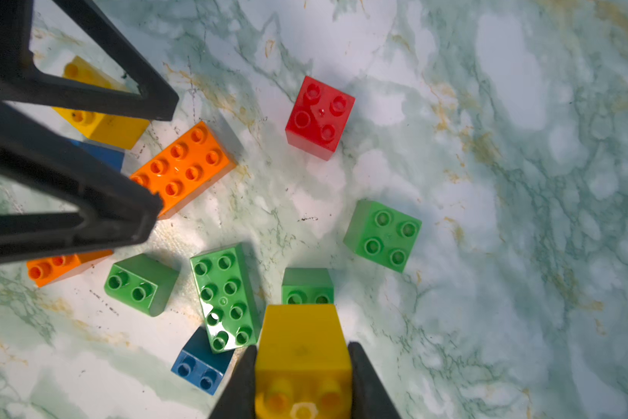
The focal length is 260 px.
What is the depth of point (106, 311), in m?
0.191
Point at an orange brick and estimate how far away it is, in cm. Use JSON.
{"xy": [183, 171], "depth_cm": 16.6}
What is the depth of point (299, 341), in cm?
9.4
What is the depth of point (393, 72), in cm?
18.4
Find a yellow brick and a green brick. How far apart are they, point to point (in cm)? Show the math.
Yellow brick: at (302, 360), depth: about 8.4 cm
Green brick: at (381, 235), depth: about 15.1 cm
Difference across the image: about 5.9 cm
Depth difference = 15.1 - 8.4 = 6.7 cm
Total distance = sqrt(difference across the image^2 + depth difference^2) = sqrt(5.9^2 + 6.7^2) = 8.9 cm
